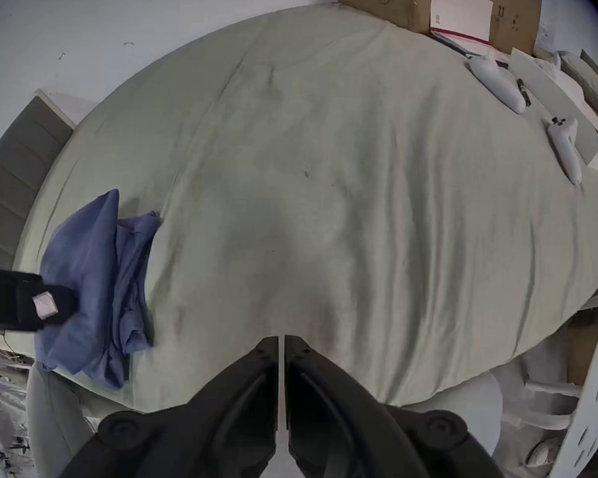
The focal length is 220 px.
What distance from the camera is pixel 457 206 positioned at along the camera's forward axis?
0.148 metres

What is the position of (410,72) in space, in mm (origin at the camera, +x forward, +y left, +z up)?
(234, -163, 235)

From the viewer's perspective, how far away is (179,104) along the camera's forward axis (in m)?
0.297

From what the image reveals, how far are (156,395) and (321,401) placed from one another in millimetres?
161

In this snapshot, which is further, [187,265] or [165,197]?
[165,197]

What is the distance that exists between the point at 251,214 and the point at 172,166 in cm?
13.7

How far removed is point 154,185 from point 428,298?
0.287m

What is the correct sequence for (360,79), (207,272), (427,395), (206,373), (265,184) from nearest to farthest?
(427,395) < (206,373) < (207,272) < (265,184) < (360,79)

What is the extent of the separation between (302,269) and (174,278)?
0.353 ft

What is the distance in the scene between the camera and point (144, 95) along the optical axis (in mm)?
399

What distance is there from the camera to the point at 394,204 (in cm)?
15.7

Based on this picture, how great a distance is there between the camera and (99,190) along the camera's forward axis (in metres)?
0.256

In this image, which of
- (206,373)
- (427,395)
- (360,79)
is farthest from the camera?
(360,79)

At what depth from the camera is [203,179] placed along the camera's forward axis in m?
0.201

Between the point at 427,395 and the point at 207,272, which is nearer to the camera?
the point at 427,395

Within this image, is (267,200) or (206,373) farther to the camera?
(267,200)

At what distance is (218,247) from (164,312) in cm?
7.3

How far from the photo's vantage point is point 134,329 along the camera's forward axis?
143 millimetres

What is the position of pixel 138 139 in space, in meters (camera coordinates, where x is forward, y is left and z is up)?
(0.283, 0.262, 0.171)

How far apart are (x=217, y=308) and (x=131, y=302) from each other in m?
0.091

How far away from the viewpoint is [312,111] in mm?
216

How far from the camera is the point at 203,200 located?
0.625ft

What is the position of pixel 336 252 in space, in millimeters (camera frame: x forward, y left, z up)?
(151, -26, -9)
